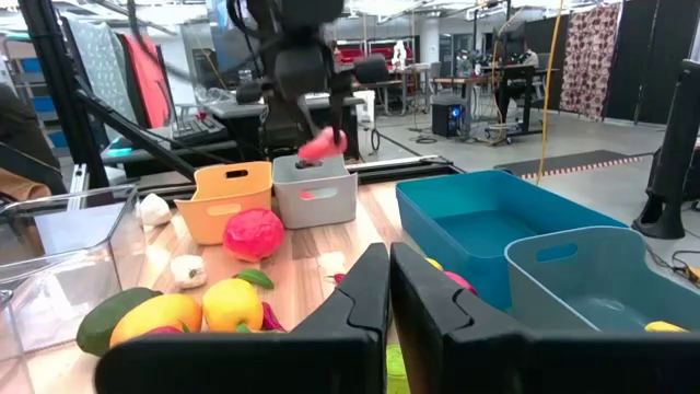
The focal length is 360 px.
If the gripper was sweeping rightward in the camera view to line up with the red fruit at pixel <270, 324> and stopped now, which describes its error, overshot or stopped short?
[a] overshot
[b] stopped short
a
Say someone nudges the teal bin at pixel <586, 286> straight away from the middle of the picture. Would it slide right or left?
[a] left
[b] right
b
